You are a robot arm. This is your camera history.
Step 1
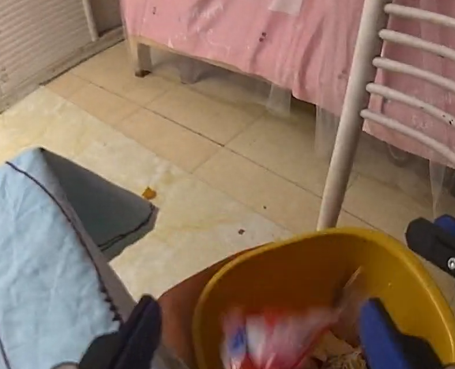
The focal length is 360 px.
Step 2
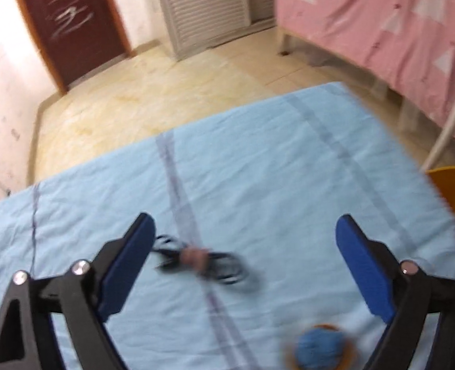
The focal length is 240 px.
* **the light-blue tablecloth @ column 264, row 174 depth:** 23 cm
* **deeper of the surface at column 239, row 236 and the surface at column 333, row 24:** the surface at column 333, row 24
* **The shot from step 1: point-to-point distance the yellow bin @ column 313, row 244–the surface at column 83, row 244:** 22 cm
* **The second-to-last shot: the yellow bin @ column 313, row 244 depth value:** 34 cm
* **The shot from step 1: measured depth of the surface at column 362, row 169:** 126 cm
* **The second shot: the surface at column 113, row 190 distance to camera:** 25 cm
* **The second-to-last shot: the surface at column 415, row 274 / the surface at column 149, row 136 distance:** 132 cm
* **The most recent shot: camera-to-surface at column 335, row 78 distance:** 145 cm
